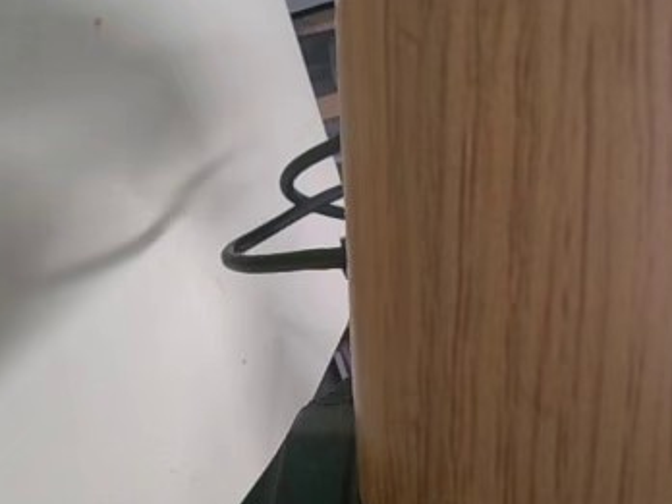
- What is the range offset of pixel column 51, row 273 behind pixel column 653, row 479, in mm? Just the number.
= 160
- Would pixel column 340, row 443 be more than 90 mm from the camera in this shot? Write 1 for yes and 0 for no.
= 0
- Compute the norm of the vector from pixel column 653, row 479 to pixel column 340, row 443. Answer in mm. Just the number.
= 30
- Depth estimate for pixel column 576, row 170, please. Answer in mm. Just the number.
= 57
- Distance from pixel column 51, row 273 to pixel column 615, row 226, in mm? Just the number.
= 188
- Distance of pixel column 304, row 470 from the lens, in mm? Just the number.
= 71
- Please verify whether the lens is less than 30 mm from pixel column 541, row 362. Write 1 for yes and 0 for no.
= 0
